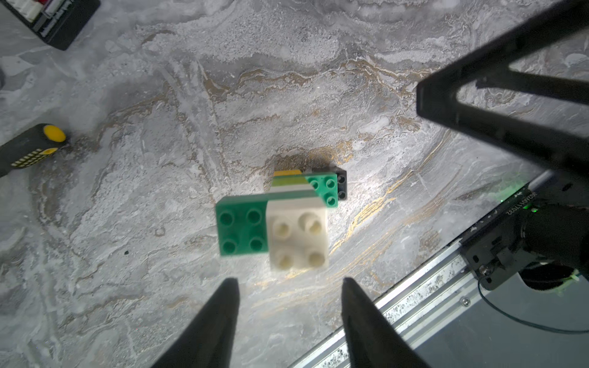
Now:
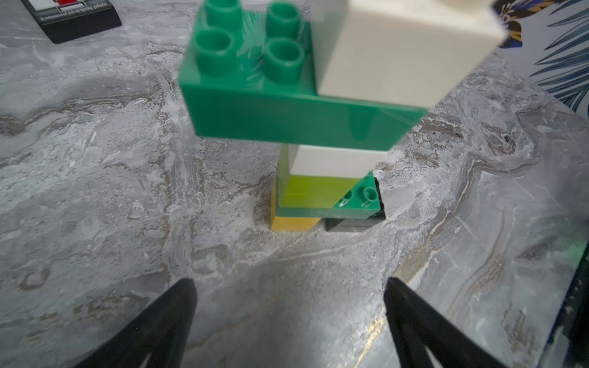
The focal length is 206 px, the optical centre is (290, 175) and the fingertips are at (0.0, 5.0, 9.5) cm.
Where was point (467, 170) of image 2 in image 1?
[446, 129]
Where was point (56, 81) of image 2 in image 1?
[91, 96]
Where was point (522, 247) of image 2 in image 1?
[463, 192]
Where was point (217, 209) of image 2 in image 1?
[240, 187]
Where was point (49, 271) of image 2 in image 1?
[164, 228]
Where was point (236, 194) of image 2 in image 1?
[250, 175]
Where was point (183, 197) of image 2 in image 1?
[217, 181]
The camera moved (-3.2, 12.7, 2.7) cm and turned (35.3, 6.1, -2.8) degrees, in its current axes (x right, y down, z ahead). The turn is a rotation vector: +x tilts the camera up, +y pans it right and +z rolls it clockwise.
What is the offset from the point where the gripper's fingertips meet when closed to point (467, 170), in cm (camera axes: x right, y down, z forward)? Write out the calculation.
In image 1: (446, 129)
Lens distortion: small
With the camera's turn undone = (446, 129) rotated by (-35.3, -6.1, 2.8) degrees = (421, 267)
Disparity in y = 267 - 170 = 97 px
Pixels from centre = 267 - 175 = 92 px
Depth = (focal length * move down - pixels from centre * move ahead) / disparity = (206 * 12.7 - 92 * 2.7) / 97 = (2616.2 - 248.4) / 97 = 2367.8 / 97 = 24.4 cm
Right of the camera = (x - centre x) * depth / focal length = (467 - 290) * 24.4 / 206 = 21.0 cm
Down from the camera = (y - centre y) * depth / focal length = (170 - 175) * 24.4 / 206 = -0.6 cm
Offset = (right, down, depth) - fingertips = (21.0, -0.6, 24.4) - (0.0, 5.0, 9.5) = (21.0, -5.6, 14.9) cm
If I closed now, would that point be between the fingertips? no
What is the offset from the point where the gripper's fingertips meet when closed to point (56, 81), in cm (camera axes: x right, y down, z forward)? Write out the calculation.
In image 1: (91, 96)
Lens distortion: small
With the camera's turn undone = (91, 96) rotated by (-35.3, -6.1, 2.8) degrees = (59, 215)
Disparity in y = 215 - 81 = 134 px
Pixels from centre = 215 - 175 = 40 px
Depth = (focal length * move down - pixels from centre * move ahead) / disparity = (206 * 12.7 - 40 * 2.7) / 134 = (2616.2 - 108) / 134 = 2508.2 / 134 = 18.7 cm
Right of the camera: about -21.3 cm
Down from the camera: about -7.9 cm
Offset = (right, down, depth) - fingertips = (-21.3, -7.9, 18.7) - (0.0, 5.0, 9.5) = (-21.3, -12.9, 9.2) cm
If I closed now, would that point be between the fingertips? no
